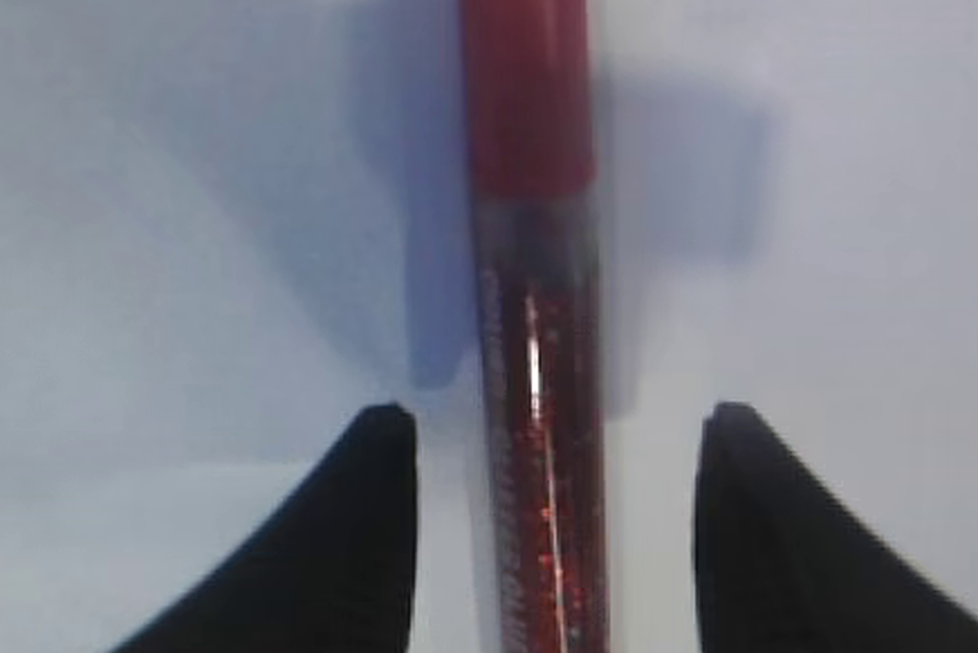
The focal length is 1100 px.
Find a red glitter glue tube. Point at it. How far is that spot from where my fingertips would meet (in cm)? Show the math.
Where the fingertips would meet: at (559, 483), depth: about 12.0 cm
Red glitter glue tube: at (539, 364), depth: about 12.1 cm
Forward = object depth - fingertip depth = 12.1 - 12.0 = 0.1 cm
Right of the fingertips: about -0.2 cm
Down from the fingertips: about -1.3 cm
Distance = sqrt(forward^2 + right^2 + down^2) = sqrt(0.1^2 + (-0.2)^2 + (-1.3)^2) = 1.3 cm
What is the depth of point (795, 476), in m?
0.100
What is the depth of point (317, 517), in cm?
9.3
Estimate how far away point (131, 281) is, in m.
0.121
